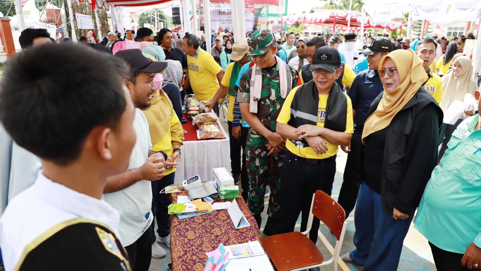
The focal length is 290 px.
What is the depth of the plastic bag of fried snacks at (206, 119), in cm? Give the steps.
Opposite edges: (192, 123), (217, 117)
Physical size ≈ 34.5 cm
Apparent size = √((217 - 192)² + (123 - 117)²) = 26 px
Depth = focal length × physical size / apparent size = 290 × 34.5 / 26 = 384.8 cm
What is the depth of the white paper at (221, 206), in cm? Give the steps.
Opposite edges: (212, 206), (231, 204)
Physical size ≈ 14.4 cm
Apparent size = √((231 - 212)² + (206 - 204)²) = 19 px
Depth = focal length × physical size / apparent size = 290 × 14.4 / 19 = 219.8 cm
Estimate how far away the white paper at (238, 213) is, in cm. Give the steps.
Opposite edges: (233, 199), (249, 226)
Physical size ≈ 21.5 cm
Apparent size = √((249 - 233)² + (226 - 199)²) = 31 px
Depth = focal length × physical size / apparent size = 290 × 21.5 / 31 = 201.1 cm
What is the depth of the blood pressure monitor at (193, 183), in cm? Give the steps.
Opposite edges: (182, 186), (200, 180)
Physical size ≈ 16.4 cm
Apparent size = √((200 - 182)² + (186 - 180)²) = 19 px
Depth = focal length × physical size / apparent size = 290 × 16.4 / 19 = 250.3 cm
